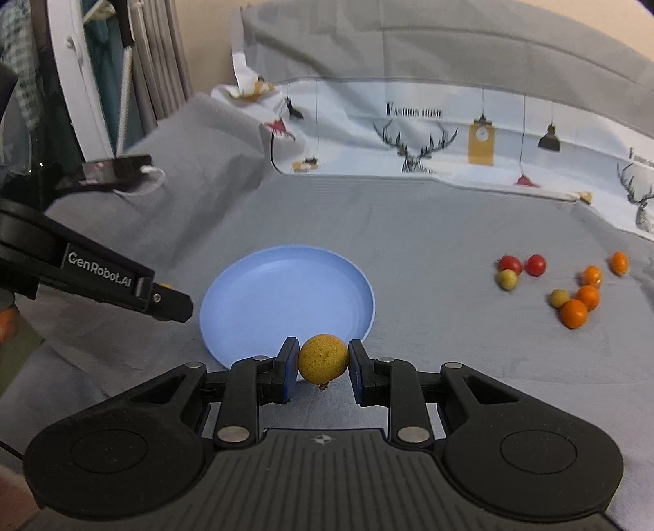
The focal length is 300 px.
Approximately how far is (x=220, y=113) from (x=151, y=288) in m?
0.462

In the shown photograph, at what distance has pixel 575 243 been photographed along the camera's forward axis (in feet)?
1.304

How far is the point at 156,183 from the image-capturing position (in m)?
0.342

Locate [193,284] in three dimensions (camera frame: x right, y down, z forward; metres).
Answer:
(-0.177, 0.014, 0.388)

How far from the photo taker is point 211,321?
12.96 inches

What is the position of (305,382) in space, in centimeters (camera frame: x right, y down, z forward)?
(-2.0, 10.6, 28.9)

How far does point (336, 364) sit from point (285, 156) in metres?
0.592

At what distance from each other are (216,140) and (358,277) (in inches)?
13.10

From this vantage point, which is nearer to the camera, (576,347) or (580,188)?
(576,347)

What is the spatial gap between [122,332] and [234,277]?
0.159m

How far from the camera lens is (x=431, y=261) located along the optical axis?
0.402 m

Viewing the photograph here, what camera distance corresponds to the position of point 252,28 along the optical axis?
0.549m

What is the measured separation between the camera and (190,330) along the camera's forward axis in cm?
33.6

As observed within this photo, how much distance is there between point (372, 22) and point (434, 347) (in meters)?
0.647

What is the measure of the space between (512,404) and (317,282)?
0.321m

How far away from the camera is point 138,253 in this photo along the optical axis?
1.094 ft

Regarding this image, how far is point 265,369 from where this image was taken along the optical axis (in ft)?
0.330

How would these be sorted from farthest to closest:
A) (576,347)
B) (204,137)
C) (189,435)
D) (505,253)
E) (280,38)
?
(280,38) > (204,137) > (505,253) > (576,347) > (189,435)

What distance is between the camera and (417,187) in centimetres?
54.1

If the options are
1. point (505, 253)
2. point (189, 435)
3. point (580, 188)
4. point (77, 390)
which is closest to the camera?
point (189, 435)

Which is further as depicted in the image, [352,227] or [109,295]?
[352,227]

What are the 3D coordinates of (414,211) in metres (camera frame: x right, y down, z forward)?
(0.148, -0.106, 0.488)

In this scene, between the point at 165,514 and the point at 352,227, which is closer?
the point at 165,514
